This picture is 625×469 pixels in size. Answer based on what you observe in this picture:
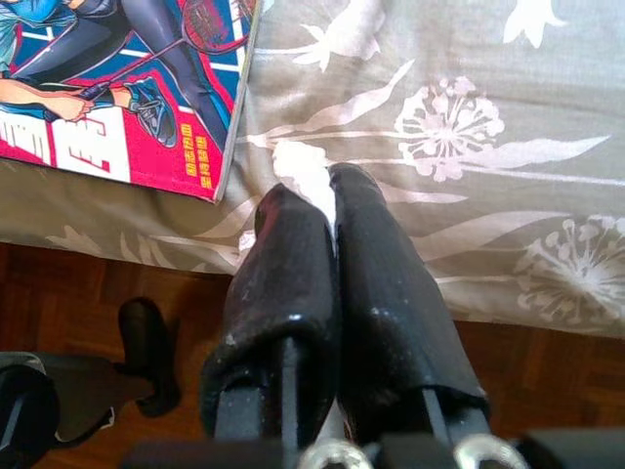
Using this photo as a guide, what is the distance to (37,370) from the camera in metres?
0.404

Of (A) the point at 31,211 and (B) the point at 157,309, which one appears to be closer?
(A) the point at 31,211

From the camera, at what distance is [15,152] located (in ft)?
0.743

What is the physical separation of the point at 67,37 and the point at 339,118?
159 mm

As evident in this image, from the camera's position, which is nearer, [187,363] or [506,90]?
[506,90]

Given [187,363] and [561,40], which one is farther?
[187,363]

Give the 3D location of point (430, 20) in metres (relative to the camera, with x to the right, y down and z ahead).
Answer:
(0.067, -0.120, 0.224)

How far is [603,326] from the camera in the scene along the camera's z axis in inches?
10.13

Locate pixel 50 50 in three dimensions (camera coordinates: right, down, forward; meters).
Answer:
(-0.148, -0.101, 0.221)

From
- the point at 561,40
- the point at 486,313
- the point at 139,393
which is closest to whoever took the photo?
the point at 561,40

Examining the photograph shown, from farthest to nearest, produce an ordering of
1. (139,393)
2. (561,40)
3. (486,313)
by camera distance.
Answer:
(139,393)
(486,313)
(561,40)

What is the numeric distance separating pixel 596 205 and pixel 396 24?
157 mm

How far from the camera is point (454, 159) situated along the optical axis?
0.229 m

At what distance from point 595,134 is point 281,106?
180 mm

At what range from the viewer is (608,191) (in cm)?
22.8

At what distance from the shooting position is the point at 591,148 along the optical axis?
225mm

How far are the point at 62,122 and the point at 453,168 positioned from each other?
0.745 ft

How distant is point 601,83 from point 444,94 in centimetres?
8.8

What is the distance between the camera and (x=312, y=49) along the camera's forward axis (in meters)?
0.226

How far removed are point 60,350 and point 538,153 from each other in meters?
0.825

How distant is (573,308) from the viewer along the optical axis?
255 mm

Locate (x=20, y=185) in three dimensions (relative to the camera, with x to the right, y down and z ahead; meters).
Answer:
(-0.183, -0.028, 0.246)

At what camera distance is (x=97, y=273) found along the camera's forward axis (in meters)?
0.706
